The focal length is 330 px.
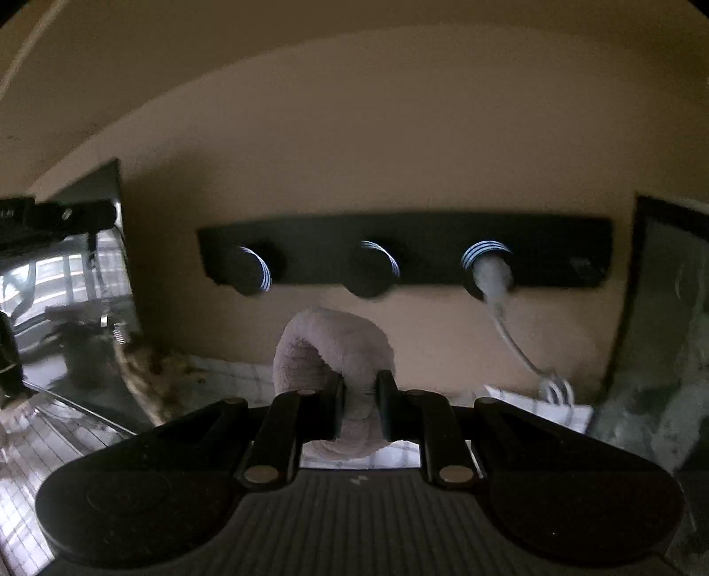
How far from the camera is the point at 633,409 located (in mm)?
244

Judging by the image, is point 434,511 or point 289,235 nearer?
point 434,511

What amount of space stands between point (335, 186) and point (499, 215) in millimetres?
176

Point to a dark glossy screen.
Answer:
(75, 310)

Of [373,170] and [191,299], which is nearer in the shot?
[373,170]

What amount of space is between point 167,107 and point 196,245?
212 millimetres

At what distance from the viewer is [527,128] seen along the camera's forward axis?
27.3 cm

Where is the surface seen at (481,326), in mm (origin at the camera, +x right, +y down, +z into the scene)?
(140, 28, 366)

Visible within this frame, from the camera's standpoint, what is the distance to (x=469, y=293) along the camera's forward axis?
0.34 meters

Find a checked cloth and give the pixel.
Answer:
(27, 465)

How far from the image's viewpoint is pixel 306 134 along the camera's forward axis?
332mm

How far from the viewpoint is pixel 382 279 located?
13.67 inches

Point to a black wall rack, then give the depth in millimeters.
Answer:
[554, 253], 304 millimeters

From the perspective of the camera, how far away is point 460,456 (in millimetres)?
62

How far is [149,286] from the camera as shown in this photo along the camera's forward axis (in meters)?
0.48

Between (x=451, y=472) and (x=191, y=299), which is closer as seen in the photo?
(x=451, y=472)

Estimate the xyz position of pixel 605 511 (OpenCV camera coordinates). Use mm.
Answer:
(43, 37, 37)

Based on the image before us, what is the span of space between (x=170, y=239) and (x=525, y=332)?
1.641 feet

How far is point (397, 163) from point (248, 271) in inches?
8.59

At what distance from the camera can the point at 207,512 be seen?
0.141ft
